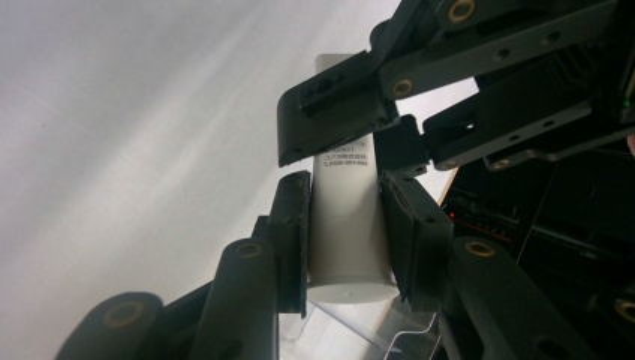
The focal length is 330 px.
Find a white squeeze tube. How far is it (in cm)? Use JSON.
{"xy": [349, 258], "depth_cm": 7.5}
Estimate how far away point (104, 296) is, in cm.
13.9
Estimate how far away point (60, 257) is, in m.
0.123
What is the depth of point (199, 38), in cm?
13.8
